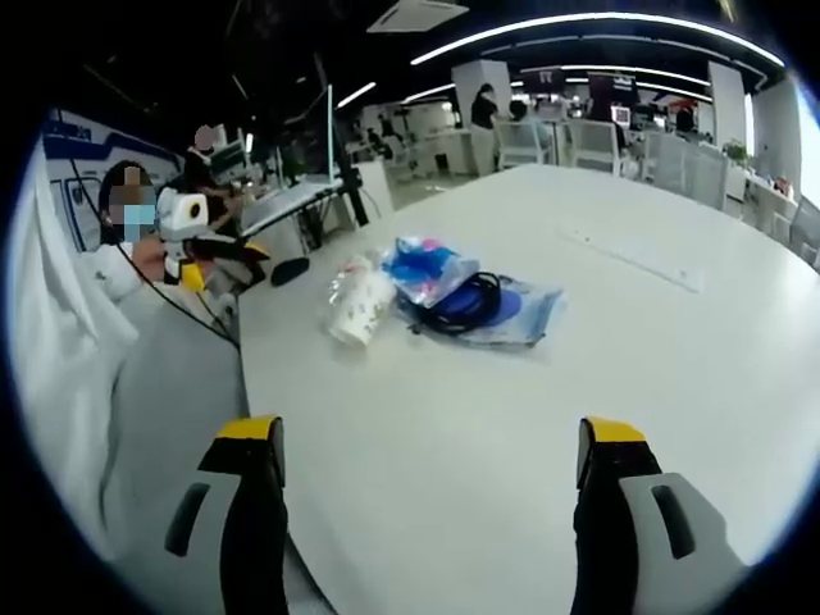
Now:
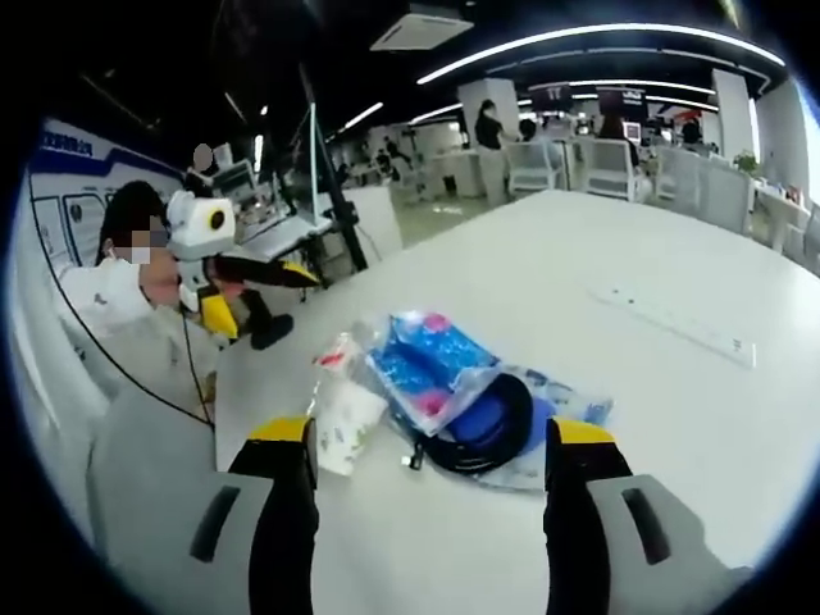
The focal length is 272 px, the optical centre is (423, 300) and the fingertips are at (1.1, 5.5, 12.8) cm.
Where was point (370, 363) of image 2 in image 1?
[381, 271]
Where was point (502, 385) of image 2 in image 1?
[479, 280]
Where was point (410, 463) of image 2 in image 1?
[412, 328]
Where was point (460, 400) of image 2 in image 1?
[448, 282]
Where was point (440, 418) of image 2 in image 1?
[433, 294]
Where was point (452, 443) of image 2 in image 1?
[443, 315]
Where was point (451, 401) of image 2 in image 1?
[441, 283]
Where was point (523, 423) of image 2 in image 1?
[494, 300]
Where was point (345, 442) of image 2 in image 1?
[365, 313]
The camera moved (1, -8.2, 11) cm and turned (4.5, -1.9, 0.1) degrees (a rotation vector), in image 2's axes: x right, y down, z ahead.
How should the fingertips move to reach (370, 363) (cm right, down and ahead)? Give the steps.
Same point in image 1: (381, 271)
Lens distortion: small
Without the rotation = (381, 271) rotated by (-4.5, 1.9, -0.1) degrees = (390, 293)
Shift in y = 293 - 363 = -70 px
Pixels from centre = 293 - 300 = -7 px
Depth = (focal length * move down - pixels from centre * move ahead) / shift = (272 * (-8.2) - (-7) * 11) / (-70) = (-2230.4 - (-77)) / (-70) = -2153.4 / (-70) = 30.8 cm
Right of the camera: about -6.1 cm
Down from the camera: about 7.3 cm
Offset = (right, down, depth) - fingertips = (-6.1, 7.3, 30.8) - (1.1, 5.5, 12.8) = (-7.2, 1.8, 18.0) cm
Between the fingers? no
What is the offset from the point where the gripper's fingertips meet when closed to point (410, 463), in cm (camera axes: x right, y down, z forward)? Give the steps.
Same point in image 1: (412, 328)
Lens distortion: too large to triangulate
Depth by eye: about 20.4 cm
Right of the camera: about -1.1 cm
Down from the camera: about 14.1 cm
Offset = (right, down, depth) - fingertips = (-1.1, 14.1, 20.4) - (1.1, 5.5, 12.8) = (-2.2, 8.6, 7.6) cm
Between the fingers? no
